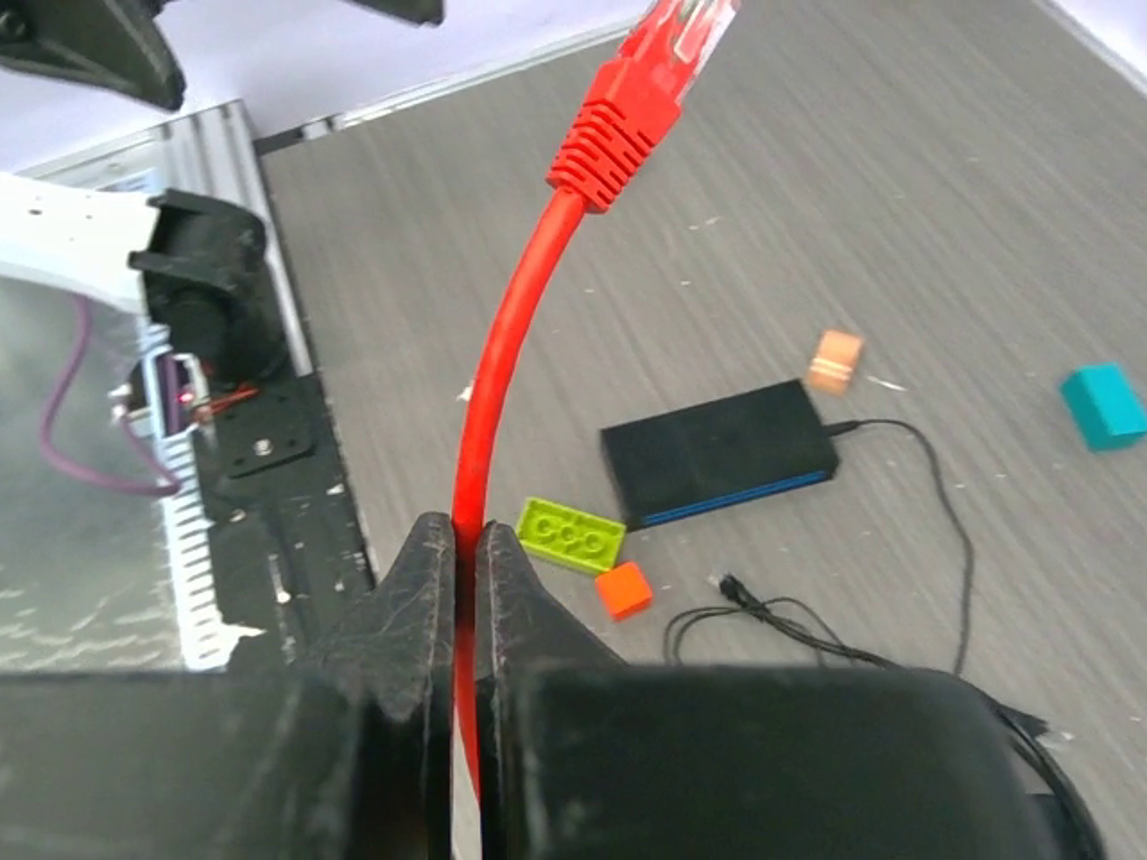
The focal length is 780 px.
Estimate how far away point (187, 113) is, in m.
0.753
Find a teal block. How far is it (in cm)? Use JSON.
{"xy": [1104, 404], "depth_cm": 48.0}
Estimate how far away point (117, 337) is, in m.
0.634
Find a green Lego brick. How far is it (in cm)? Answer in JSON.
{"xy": [565, 536], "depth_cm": 49.6}
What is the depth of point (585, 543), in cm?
48.5
